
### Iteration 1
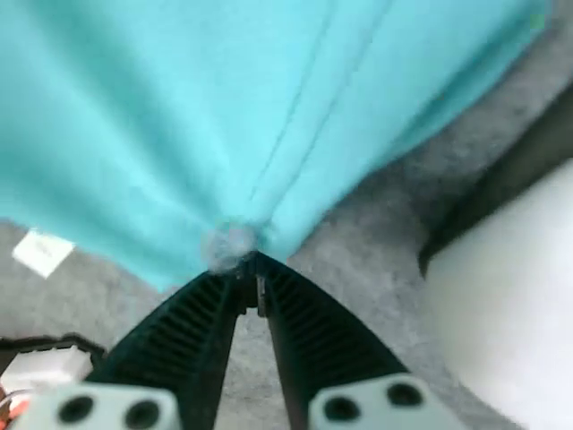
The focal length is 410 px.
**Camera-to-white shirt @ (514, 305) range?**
It's 93 millimeters away.

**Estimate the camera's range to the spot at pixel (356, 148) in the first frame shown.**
Depth: 119 millimeters.


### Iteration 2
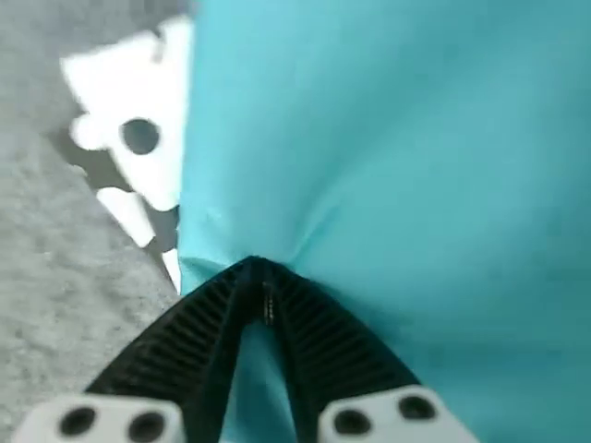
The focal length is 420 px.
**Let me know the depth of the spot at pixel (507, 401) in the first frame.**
Roughly 98 millimeters from the viewpoint.

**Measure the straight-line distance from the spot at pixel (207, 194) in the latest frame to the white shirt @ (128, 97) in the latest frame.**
approx 37 millimeters


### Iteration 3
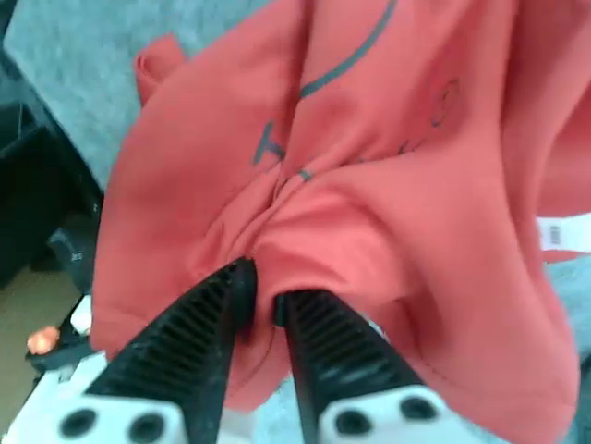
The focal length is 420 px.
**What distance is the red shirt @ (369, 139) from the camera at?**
Close to 132 millimeters.


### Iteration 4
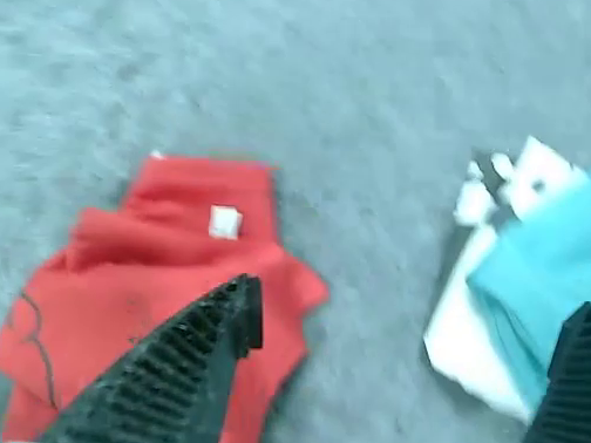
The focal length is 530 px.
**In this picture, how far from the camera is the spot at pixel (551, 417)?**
89 millimeters or so.


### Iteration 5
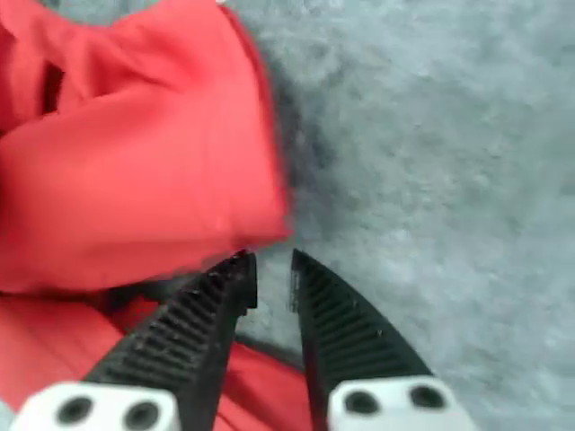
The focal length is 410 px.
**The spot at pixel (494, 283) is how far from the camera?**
Looks like 149 millimeters.

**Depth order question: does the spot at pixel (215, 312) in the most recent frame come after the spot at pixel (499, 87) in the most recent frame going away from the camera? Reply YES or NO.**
NO.

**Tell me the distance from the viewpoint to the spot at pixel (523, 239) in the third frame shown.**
142 millimeters.

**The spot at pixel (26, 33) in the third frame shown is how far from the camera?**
Around 140 millimeters.

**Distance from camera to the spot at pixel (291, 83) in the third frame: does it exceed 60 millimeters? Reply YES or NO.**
YES.

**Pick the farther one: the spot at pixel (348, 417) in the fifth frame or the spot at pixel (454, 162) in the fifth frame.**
That would be the spot at pixel (454, 162) in the fifth frame.

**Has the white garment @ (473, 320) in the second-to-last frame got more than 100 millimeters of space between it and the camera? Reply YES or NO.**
YES.

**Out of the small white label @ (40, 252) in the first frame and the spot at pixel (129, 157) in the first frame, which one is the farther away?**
The small white label @ (40, 252) in the first frame.

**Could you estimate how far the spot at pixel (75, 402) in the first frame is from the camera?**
It's roughly 75 millimeters from the lens.

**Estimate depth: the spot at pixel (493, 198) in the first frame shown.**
That's 117 millimeters.

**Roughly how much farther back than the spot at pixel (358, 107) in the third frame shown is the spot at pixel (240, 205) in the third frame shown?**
by 21 millimeters

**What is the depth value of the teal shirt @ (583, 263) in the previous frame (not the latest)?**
It's 275 millimeters away.

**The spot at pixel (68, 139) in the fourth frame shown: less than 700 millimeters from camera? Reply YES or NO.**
YES.

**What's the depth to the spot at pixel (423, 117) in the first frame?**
About 111 millimeters.

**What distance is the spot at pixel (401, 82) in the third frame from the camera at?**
About 125 millimeters.

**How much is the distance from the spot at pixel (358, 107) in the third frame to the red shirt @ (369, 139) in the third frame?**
My estimate is 12 millimeters.

